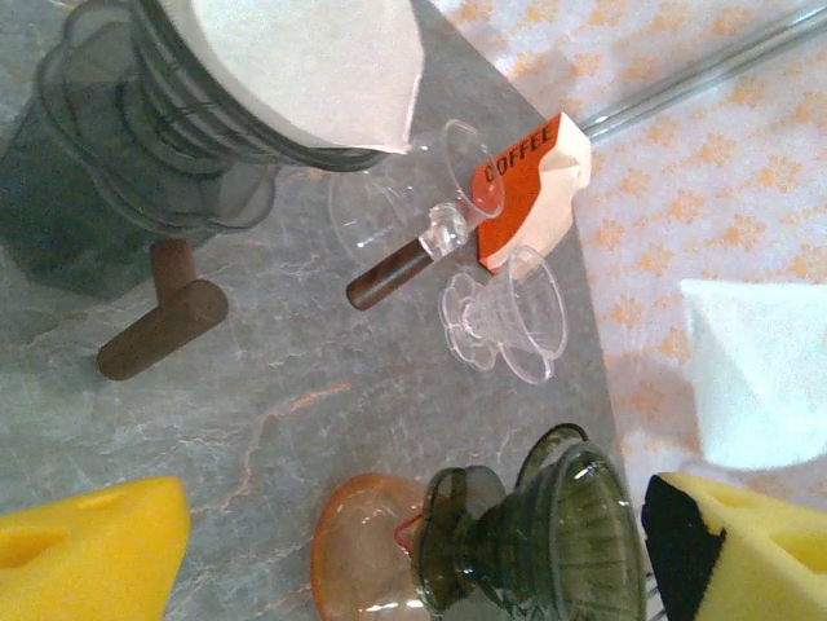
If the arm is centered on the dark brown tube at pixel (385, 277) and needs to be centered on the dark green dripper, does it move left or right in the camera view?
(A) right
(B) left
(A)
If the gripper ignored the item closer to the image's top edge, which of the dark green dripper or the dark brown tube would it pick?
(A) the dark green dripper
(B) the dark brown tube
(A)
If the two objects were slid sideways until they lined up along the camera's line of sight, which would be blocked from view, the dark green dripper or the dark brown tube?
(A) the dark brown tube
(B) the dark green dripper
(A)
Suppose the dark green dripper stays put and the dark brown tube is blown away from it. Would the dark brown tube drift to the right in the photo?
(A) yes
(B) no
(B)
